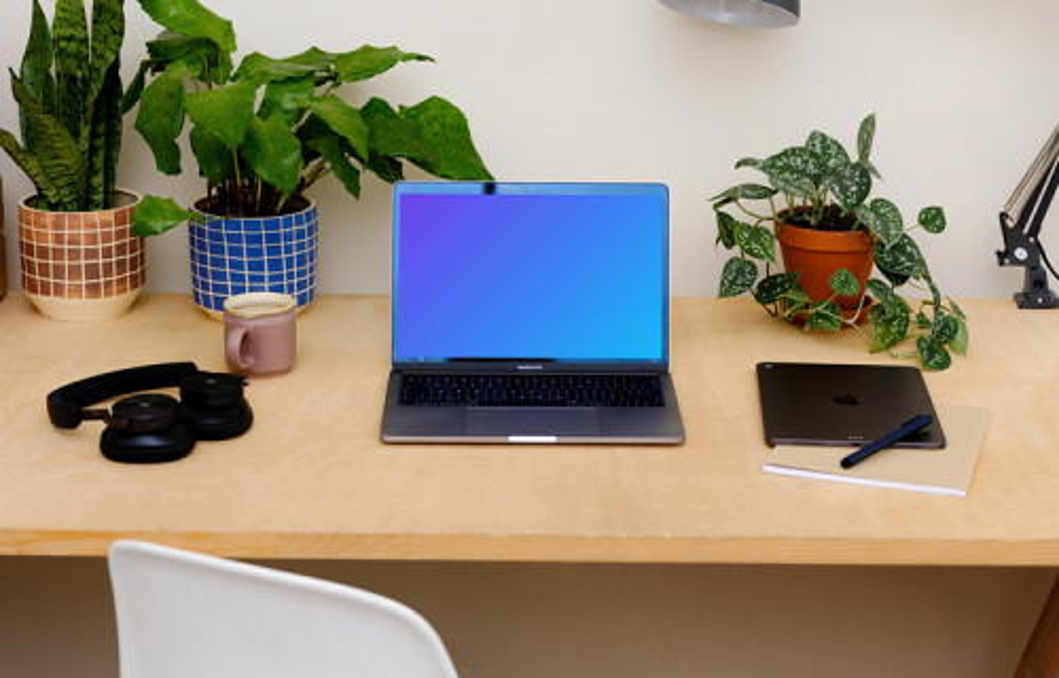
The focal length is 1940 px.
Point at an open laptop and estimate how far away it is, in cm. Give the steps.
Location: (530, 314)
Opposite edges: (392, 310), (668, 320)
Span in the image = √((668 − 392)² + (320 − 310)²) = 276 px
Physical span ≈ 30.2 cm
Depth = focal length × physical span / span in the image = 1940 × 30.2 / 276 = 212.3 cm
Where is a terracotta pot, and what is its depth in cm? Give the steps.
Location: (81, 259)
Opposite edges: (20, 253), (142, 265)
Span in the image = √((142 − 20)² + (265 − 253)²) = 123 px
Physical span ≈ 14.2 cm
Depth = focal length × physical span / span in the image = 1940 × 14.2 / 123 = 224.0 cm
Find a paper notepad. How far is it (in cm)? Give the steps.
Location: (896, 460)
Opposite edges: (765, 471), (979, 448)
Span in the image = √((979 − 765)² + (471 − 448)²) = 215 px
Physical span ≈ 21.4 cm
Depth = focal length × physical span / span in the image = 1940 × 21.4 / 215 = 193.1 cm
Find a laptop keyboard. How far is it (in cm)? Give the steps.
Location: (532, 390)
Opposite edges: (401, 390), (661, 393)
Span in the image = √((661 − 401)² + (393 − 390)²) = 260 px
Physical span ≈ 27.8 cm
Depth = focal length × physical span / span in the image = 1940 × 27.8 / 260 = 207.4 cm
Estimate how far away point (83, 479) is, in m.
1.86
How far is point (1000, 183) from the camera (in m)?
2.44
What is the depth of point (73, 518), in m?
1.79
